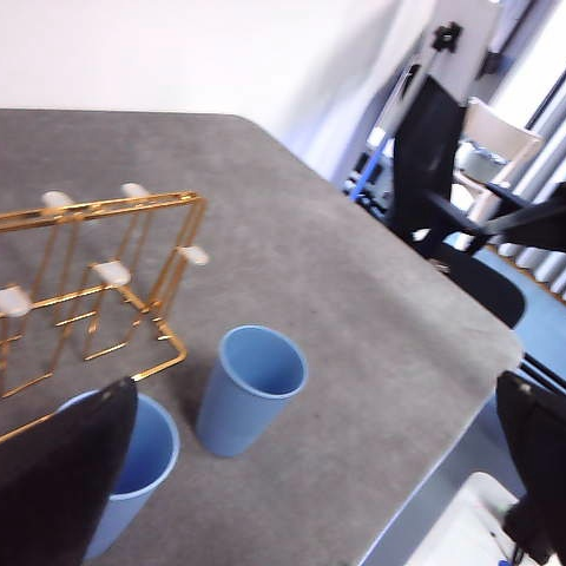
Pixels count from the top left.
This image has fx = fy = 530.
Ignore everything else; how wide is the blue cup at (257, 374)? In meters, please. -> 0.070 m
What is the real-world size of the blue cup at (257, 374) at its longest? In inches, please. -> 4.9 in
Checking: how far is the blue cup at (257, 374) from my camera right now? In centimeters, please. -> 51.0 cm
